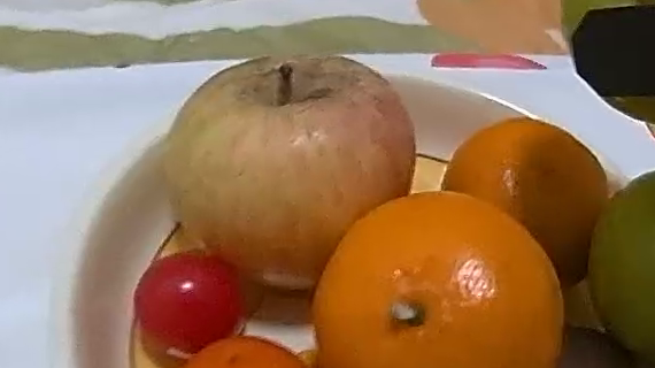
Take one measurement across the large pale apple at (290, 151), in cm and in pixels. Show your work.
Real span ≈ 6.9 cm
Edge pixels: (199, 244), (372, 69)
Span in the image = √((372 - 199)² + (244 - 69)²) = 246 px
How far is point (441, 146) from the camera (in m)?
0.25
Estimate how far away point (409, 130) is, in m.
0.19
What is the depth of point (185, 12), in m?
0.64
